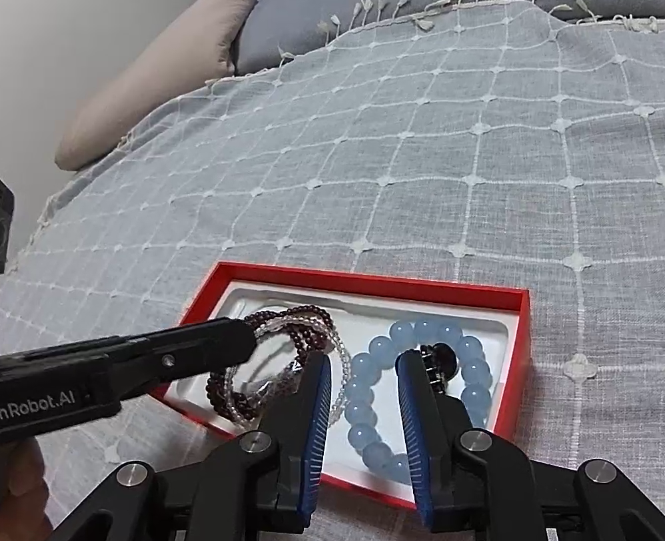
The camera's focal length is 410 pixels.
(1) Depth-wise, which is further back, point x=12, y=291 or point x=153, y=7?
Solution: point x=153, y=7
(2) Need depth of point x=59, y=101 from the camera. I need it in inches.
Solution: 50.1 in
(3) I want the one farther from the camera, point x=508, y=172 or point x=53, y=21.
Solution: point x=53, y=21
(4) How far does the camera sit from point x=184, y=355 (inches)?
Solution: 5.6 in
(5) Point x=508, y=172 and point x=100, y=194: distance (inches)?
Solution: 26.5 in
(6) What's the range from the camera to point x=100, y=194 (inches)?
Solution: 25.8 in
